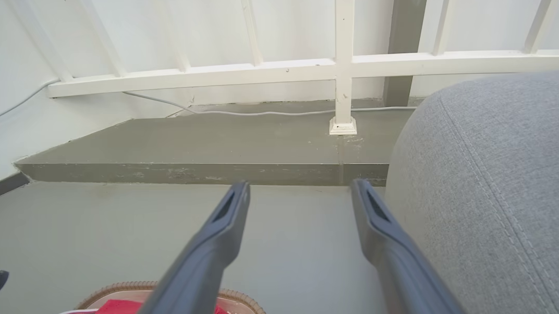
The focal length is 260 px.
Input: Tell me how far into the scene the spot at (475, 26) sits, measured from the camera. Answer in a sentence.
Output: In camera coordinates, the spot at (475, 26) has a depth of 66.0 centimetres.
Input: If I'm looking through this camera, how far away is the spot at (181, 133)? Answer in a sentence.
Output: The range from the camera to the spot at (181, 133) is 78.6 centimetres.
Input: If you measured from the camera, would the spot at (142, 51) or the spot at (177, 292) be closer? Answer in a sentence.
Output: Of the spot at (142, 51) and the spot at (177, 292), the camera is closer to the spot at (177, 292).
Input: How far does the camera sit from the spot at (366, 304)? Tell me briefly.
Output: The spot at (366, 304) sits 40.8 centimetres from the camera.
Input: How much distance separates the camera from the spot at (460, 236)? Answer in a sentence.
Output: The z-distance from the camera to the spot at (460, 236) is 18.4 centimetres.
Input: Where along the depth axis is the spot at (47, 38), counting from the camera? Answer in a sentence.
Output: The distance from the camera to the spot at (47, 38) is 67.9 centimetres.
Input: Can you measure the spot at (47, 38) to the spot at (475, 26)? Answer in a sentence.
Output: The straight-line distance between the spot at (47, 38) and the spot at (475, 26) is 114.1 centimetres.
